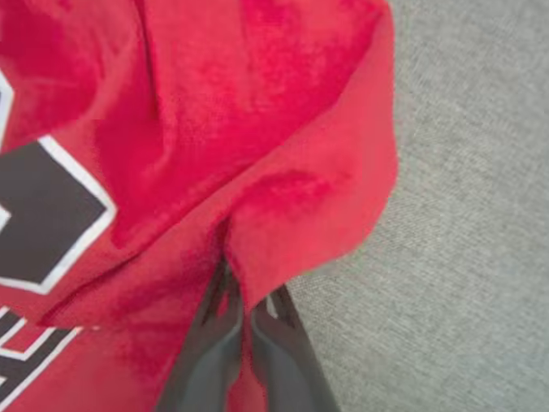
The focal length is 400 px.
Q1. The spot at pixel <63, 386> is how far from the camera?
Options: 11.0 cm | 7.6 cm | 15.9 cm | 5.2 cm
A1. 11.0 cm

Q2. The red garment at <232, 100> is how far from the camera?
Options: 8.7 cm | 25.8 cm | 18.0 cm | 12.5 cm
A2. 12.5 cm

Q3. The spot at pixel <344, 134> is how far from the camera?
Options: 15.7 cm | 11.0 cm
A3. 11.0 cm

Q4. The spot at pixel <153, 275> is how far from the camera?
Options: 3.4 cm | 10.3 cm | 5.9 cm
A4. 10.3 cm

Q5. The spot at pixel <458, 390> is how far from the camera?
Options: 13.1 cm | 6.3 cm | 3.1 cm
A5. 13.1 cm

